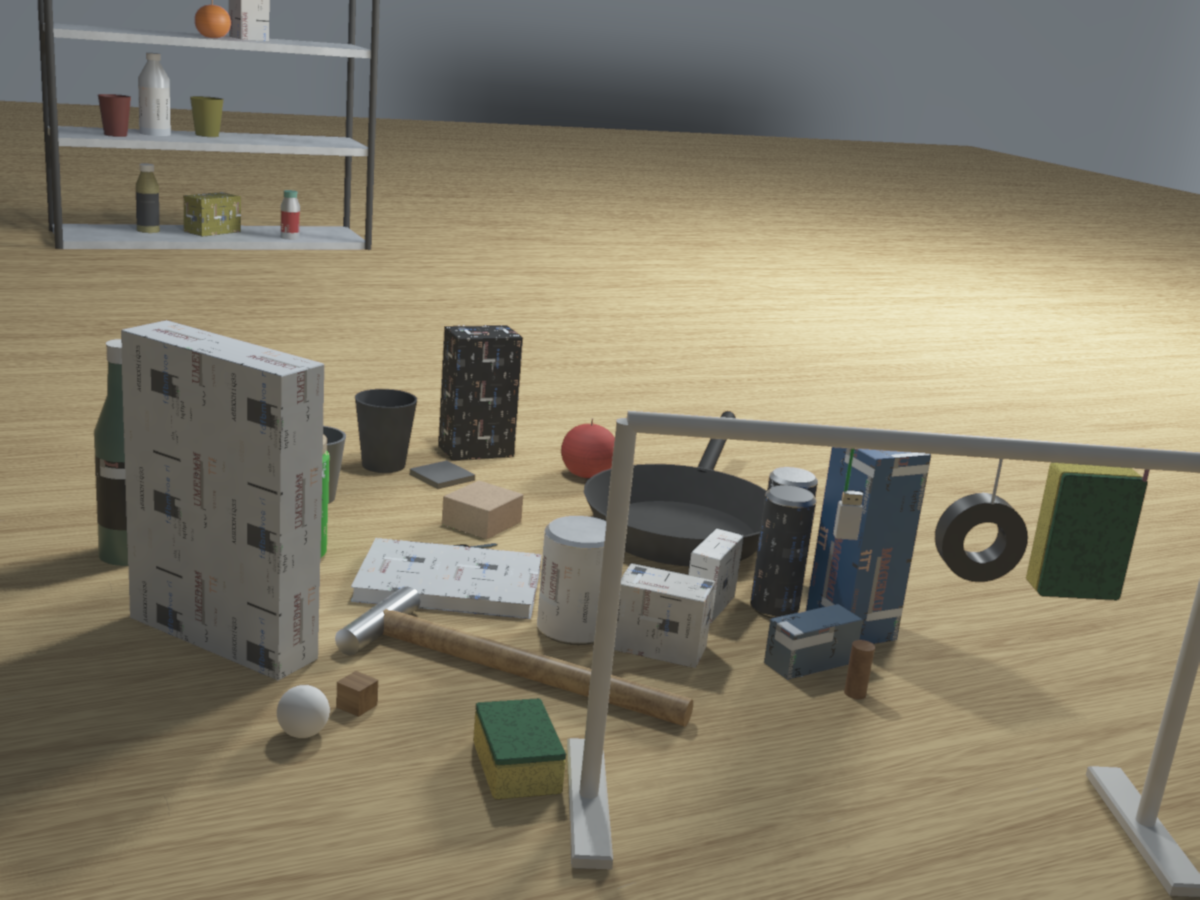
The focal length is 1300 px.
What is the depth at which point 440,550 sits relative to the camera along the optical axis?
141.9 cm

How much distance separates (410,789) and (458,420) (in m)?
0.755

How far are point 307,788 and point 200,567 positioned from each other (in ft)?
0.862

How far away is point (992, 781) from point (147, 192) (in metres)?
2.330

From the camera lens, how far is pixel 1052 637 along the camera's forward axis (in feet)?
4.568

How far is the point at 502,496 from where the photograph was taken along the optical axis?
153.2cm

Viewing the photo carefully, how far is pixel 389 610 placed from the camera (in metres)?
1.256

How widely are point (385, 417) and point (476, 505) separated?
21.3 cm

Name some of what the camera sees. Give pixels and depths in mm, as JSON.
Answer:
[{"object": "box", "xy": [663, 615], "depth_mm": 1248}, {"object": "block", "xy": [357, 693], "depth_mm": 1113}]

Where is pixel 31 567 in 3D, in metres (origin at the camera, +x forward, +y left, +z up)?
(1.329, 0.581, -0.120)

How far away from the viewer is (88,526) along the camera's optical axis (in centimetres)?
143.5

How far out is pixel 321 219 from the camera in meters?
3.298

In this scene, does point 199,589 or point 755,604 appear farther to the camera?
point 755,604

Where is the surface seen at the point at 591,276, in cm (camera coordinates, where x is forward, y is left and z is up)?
(294.0, 1.9, 39.2)

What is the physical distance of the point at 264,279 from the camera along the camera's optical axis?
2621 mm

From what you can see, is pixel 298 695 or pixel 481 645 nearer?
pixel 298 695

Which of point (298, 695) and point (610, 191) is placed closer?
point (298, 695)

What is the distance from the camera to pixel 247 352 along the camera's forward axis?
3.683 ft
